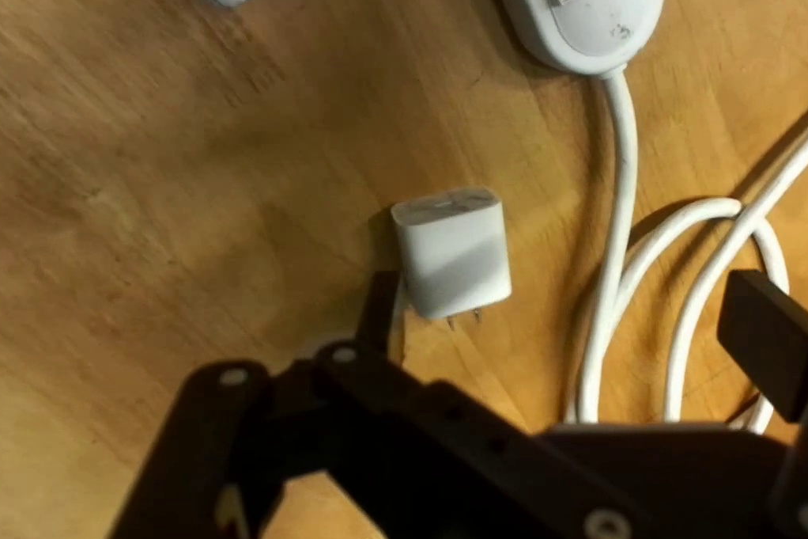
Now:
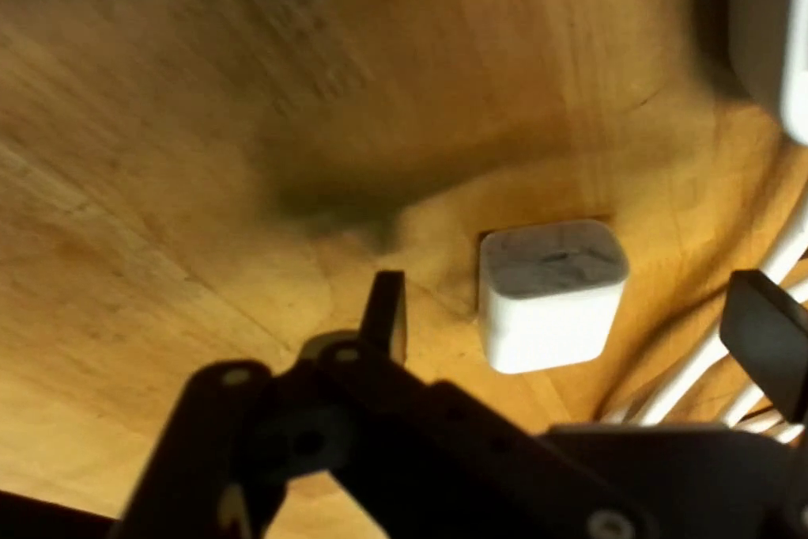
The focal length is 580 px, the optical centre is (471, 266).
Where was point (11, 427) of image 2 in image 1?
[12, 458]
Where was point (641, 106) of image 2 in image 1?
[475, 83]
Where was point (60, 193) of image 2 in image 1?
[81, 180]
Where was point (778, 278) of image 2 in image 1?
[630, 210]
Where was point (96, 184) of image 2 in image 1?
[106, 171]
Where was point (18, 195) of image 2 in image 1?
[52, 184]
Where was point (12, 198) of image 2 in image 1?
[47, 187]
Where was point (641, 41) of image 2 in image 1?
[457, 35]
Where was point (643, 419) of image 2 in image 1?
[584, 389]
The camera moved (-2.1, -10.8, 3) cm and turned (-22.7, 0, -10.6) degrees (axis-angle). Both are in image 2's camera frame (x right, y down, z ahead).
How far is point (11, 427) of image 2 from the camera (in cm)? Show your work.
Match in image 1: (12, 458)
Lens distortion: small
Corrected for the turn = (12, 458) rotated by (22.7, 0, 10.6) degrees = (16, 138)
Disparity in y = 138 - 427 = -289 px
Pixels from centre = 138 - 266 = -128 px
Depth = (focal length * move down - pixels from centre * move ahead) / disparity = (580 * (-10.8) - (-128) * 3) / (-289) = (-6264 - (-384)) / (-289) = -5880 / (-289) = 20.3 cm
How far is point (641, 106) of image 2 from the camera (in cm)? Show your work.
Match in image 1: (475, 83)
Lens distortion: small
Corrected for the turn = (475, 83) rotated by (22.7, 0, 10.6) degrees = (543, -217)
Disparity in y = -217 - 106 = -323 px
Pixels from centre = -217 - 266 = -483 px
Depth = (focal length * move down - pixels from centre * move ahead) / disparity = (580 * (-10.8) - (-483) * 3) / (-323) = (-6264 - (-1449)) / (-323) = -4815 / (-323) = 14.9 cm
